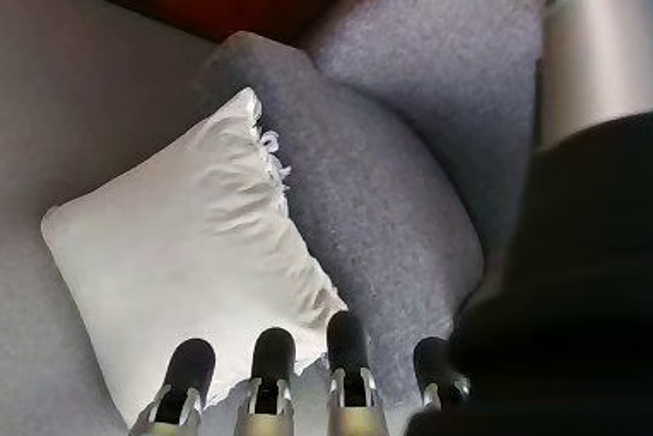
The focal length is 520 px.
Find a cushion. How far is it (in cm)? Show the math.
Position in the image: (185, 248)
Edge pixels: (148, 162), (241, 379)
Span in pixels = sqrt((241 - 148)^2 + (379 - 162)^2) = 236 px
Real span ≈ 33.8 cm
Distance from the camera = focal length * real span / span in pixels = 520 * 33.8 / 236 = 74.5 cm
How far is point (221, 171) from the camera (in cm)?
72.1
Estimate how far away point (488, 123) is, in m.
1.22
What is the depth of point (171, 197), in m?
0.72
